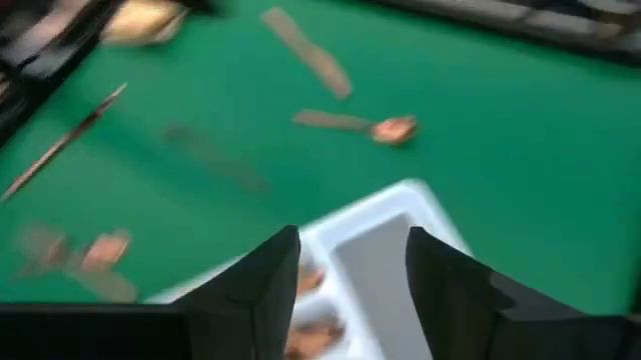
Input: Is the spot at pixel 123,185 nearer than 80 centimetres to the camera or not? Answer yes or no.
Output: yes
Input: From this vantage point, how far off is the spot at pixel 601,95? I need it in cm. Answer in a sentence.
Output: I'd estimate 39 centimetres.
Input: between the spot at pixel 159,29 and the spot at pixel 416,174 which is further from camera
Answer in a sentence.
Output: The spot at pixel 159,29 is the more distant one.
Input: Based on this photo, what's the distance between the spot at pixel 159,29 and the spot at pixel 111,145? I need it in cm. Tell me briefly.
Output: Somewhere around 22 centimetres.
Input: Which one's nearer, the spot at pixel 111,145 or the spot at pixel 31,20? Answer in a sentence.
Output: Pretty sure it's the spot at pixel 111,145.
